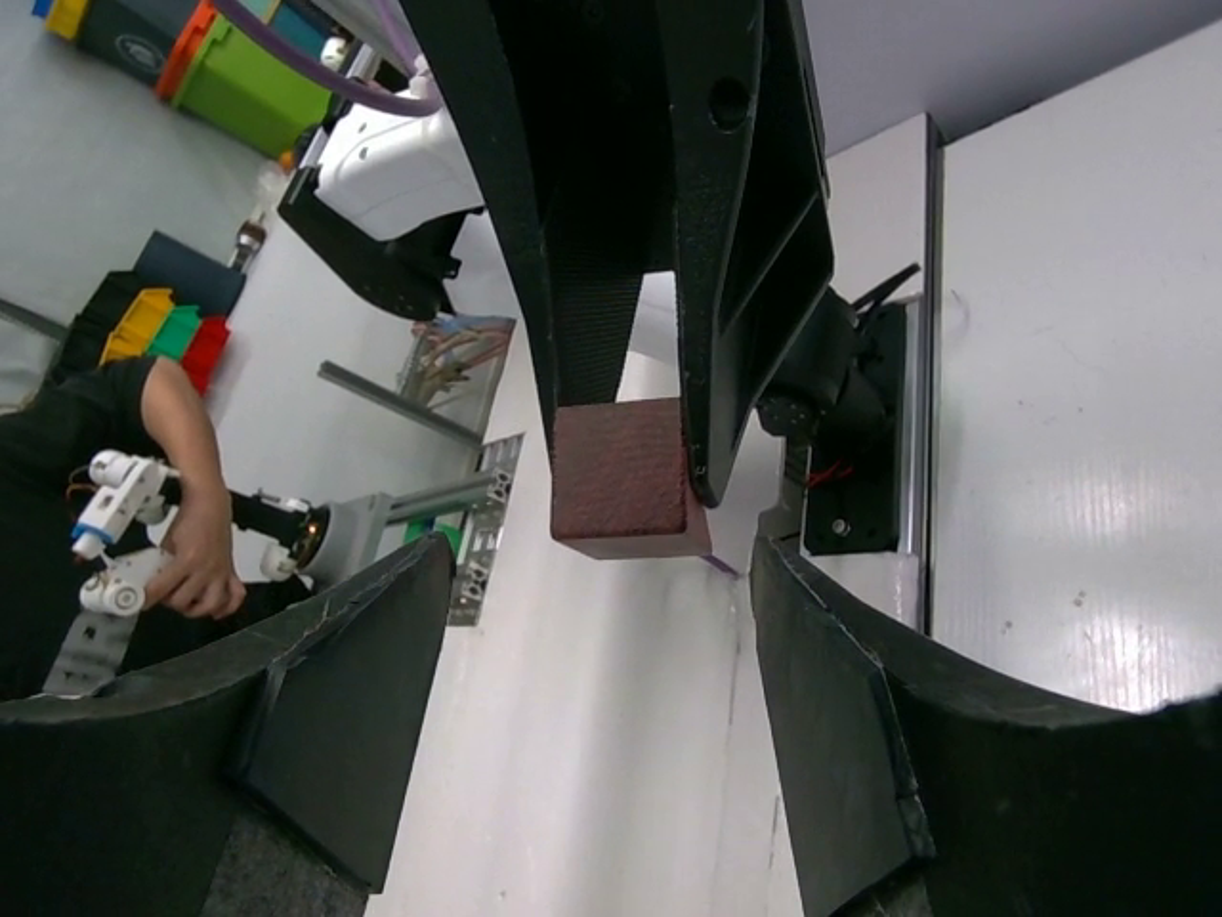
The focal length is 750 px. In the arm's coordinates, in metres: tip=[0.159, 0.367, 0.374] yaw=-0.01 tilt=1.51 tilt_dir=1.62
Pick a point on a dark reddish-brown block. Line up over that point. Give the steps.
Dark reddish-brown block: at (625, 505)
Where the gripper would land: (1133, 801)
Gap right in the image ~ 0.002 m
Gap up in the image ~ 0.012 m
Image right, in the arm's axes = (cos(yaw), sin(yaw)) = (cos(-0.01), sin(-0.01)) = (1.000, -0.010)
Image up, in the arm's axes = (-sin(yaw), cos(yaw)) = (0.010, 1.000)
Move = gap right * image right + gap up * image up = 0.002 * (1.000, -0.010) + 0.012 * (0.010, 1.000) = (0.002, 0.012) m
New position = tip + move = (0.159, 0.367) + (0.002, 0.012) = (0.161, 0.379) m
Length of the move = sqrt(0.002**2 + 0.012**2) = 0.012 m
Lined up to begin with (within 0.02 m)? 0.012 < 0.02, so yes
